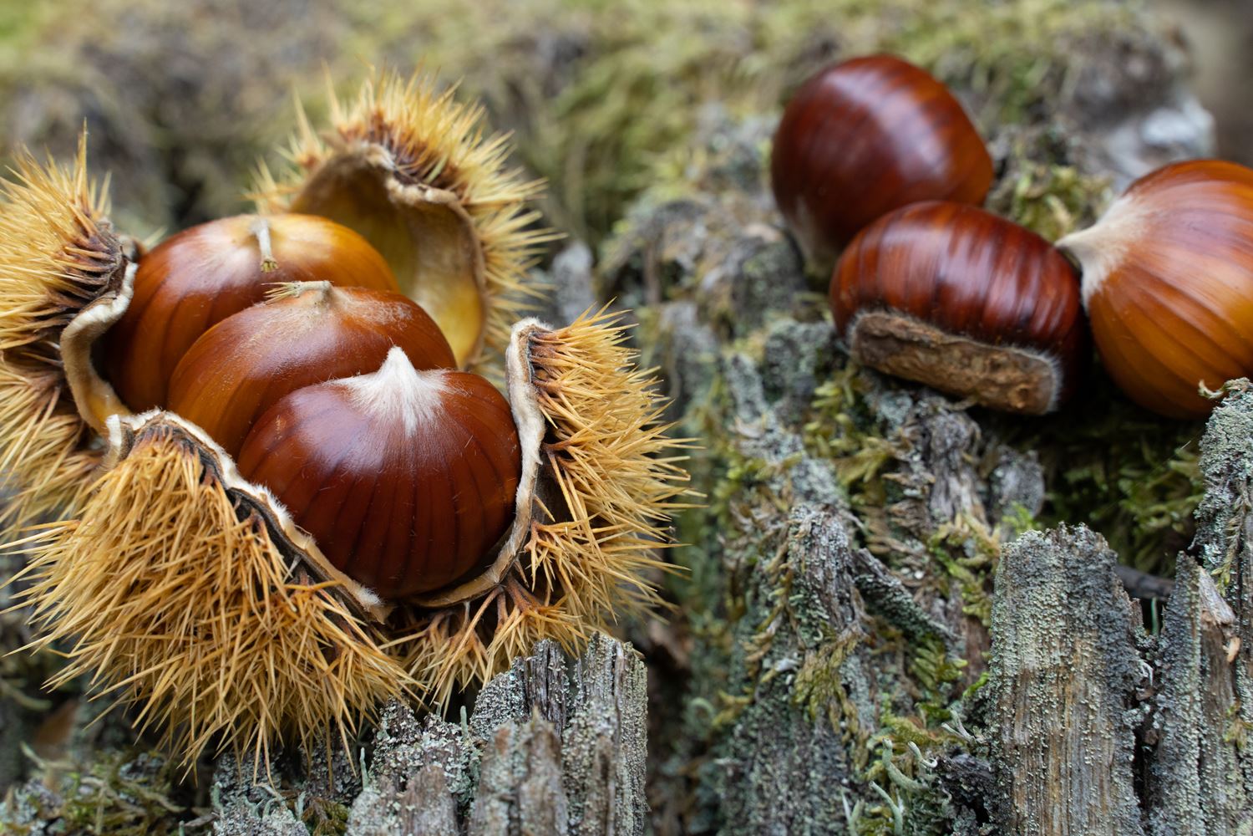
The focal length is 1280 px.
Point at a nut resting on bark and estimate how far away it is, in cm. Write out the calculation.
Position in the image: (964, 308)
Endpoints: (841, 257), (1087, 358)
Size in pixels = √((1087 - 841)² + (358 - 257)²) = 266 px
Actual size ≈ 3.2 cm
Depth = focal length × actual size / size in pixels = 1280 × 3.2 / 266 = 15.4 cm
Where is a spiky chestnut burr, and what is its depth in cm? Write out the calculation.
Position in the image: (318, 608)
Endpoints: (68, 673), (659, 403)
Size in pixels = √((659 - 68)² + (673 - 403)²) = 650 px
Actual size ≈ 6.9 cm
Depth = focal length × actual size / size in pixels = 1280 × 6.9 / 650 = 13.6 cm
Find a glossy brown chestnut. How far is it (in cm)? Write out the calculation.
Position in the image: (223, 290)
Endpoints: (103, 355), (346, 227)
Size in pixels = √((346 - 103)² + (355 - 227)²) = 275 px
Actual size ≈ 3.1 cm
Depth = focal length × actual size / size in pixels = 1280 × 3.1 / 275 = 14.4 cm
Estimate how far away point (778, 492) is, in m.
0.16
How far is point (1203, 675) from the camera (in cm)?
12.7
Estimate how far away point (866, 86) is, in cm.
17.1
